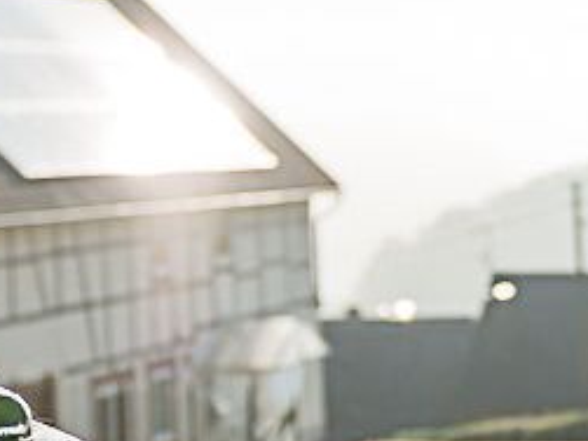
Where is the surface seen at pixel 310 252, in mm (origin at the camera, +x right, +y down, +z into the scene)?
(253, 461, 37096)

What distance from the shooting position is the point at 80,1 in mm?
35653

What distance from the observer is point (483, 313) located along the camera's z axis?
6573 cm

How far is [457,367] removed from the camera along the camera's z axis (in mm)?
66705

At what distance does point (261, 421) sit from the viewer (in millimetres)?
29559

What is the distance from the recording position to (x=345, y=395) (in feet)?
219

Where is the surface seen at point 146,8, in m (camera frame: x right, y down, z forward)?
(-2.12, -3.09, 37.46)

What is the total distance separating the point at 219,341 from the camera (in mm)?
29540

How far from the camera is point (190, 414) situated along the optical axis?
1257 inches

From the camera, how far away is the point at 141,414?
3062 cm

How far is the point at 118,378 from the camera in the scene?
30.1 meters

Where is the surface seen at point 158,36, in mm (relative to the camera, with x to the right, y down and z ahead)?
(-1925, -2638, 36906)
